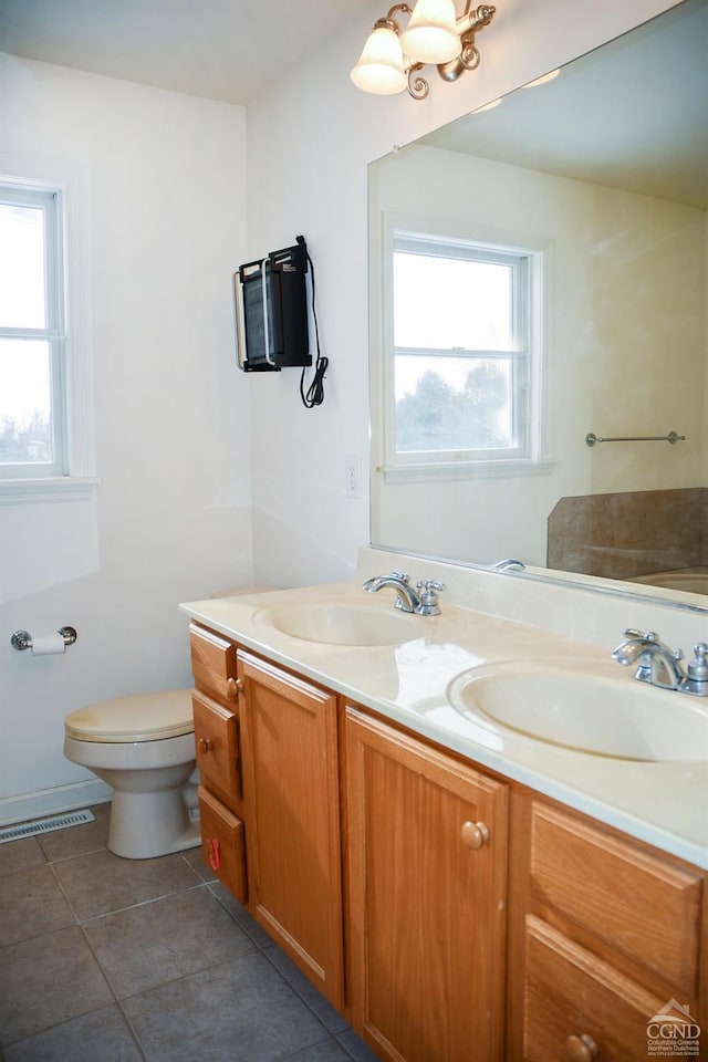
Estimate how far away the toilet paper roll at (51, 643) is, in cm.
266.2
